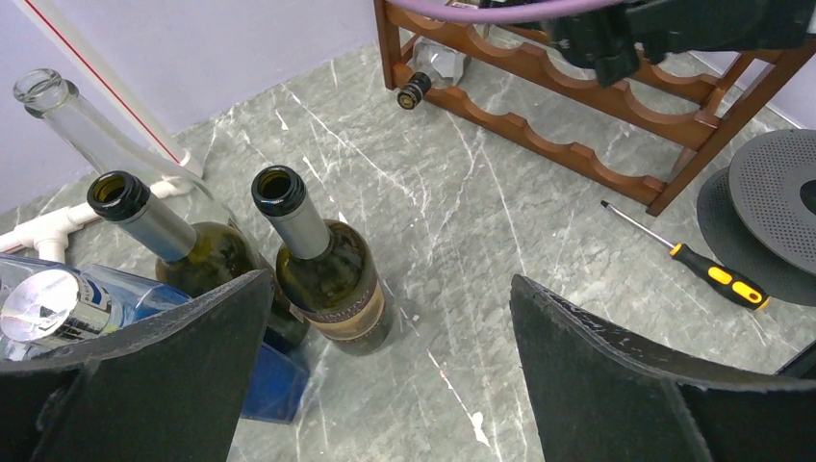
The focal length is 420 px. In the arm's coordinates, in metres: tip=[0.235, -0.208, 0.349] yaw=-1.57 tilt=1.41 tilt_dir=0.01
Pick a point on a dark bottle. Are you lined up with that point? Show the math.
Dark bottle: at (205, 252)
Where the gripper would land if lowered vertically: (413, 408)
Gap right in the image ≈ -0.144 m
Gap up in the image ≈ 0.076 m
Image right, in the arm's axes = (cos(yaw), sin(yaw)) = (cos(-1.57), sin(-1.57)) = (0.001, -1.000)
Image up, in the arm's axes = (-sin(yaw), cos(yaw)) = (1.000, 0.001)
Move = gap right × image right + gap up × image up = -0.144 × (0.001, -1.000) + 0.076 × (1.000, 0.001) = (0.076, 0.144) m
New position = tip + move = (0.235, -0.208) + (0.076, 0.144) = (0.311, -0.064) m
Distance to move = √(0.076² + 0.144²) = 0.163 m
Lined up (within 0.02 m)? 0.163 ≥ 0.02, so no
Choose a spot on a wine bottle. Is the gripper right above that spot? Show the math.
Wine bottle: at (324, 265)
Where the gripper would land if lowered vertically: (413, 408)
Gap right in the image ≈ -0.058 m
Gap up in the image ≈ 0.068 m
Image right, in the arm's axes = (cos(yaw), sin(yaw)) = (cos(-1.57), sin(-1.57)) = (0.001, -1.000)
Image up, in the arm's axes = (-sin(yaw), cos(yaw)) = (1.000, 0.001)
Move = gap right × image right + gap up × image up = -0.058 × (0.001, -1.000) + 0.068 × (1.000, 0.001) = (0.068, 0.058) m
New position = tip + move = (0.235, -0.208) + (0.068, 0.058) = (0.303, -0.150) m
Distance to move = √(0.068² + 0.058²) = 0.089 m
Lined up (within 0.02 m)? 0.089 ≥ 0.02, so no
